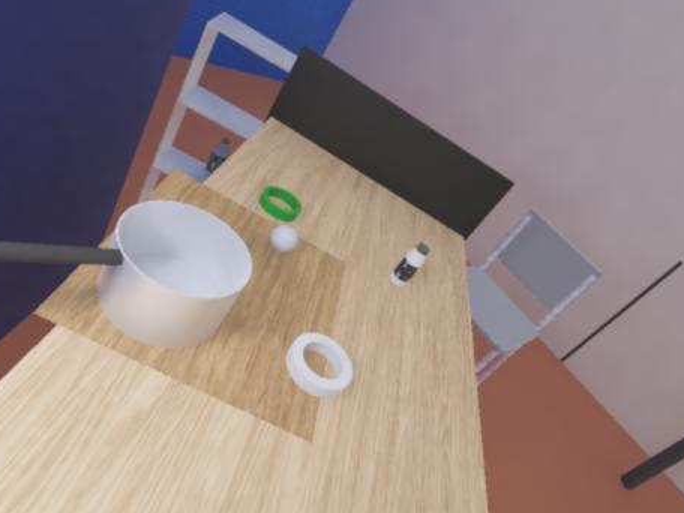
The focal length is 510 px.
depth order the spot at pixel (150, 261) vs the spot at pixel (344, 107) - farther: the spot at pixel (344, 107)
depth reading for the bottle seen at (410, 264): 117 cm
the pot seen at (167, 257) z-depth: 86 cm
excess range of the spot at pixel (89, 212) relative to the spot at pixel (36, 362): 97 cm
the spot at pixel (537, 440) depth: 255 cm
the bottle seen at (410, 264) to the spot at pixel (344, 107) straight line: 57 cm
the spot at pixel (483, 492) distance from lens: 86 cm
